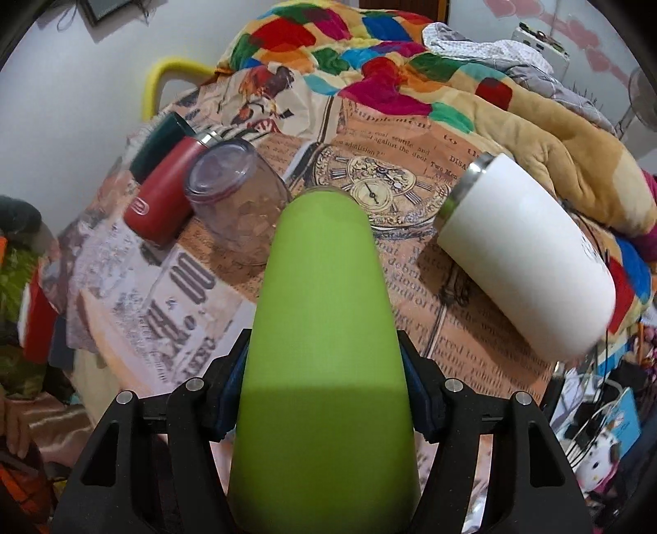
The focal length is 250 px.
Query: Tell me how far it is between the lime green cup at (325, 329) and the dark green cup at (158, 144).
Result: approximately 0.278 m
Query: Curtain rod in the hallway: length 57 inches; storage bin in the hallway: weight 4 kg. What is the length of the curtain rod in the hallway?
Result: The curtain rod in the hallway is 57 inches long.
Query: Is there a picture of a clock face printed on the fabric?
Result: Yes, a clock face with Roman numerals is printed on it.
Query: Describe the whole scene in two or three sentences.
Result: A wide-angle view looks down past black gripper jaws at a bed covered with a newspaper-print sheet. Several containers in different colours lie on it, and a colourful patchwork-patterned blanket is bunched up behind them. Assorted belongings are cluttered around both sides of the bed.
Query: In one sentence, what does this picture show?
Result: A black gripper is around a green cylindrical container above a bed, with other containers lying on a printed sheet.
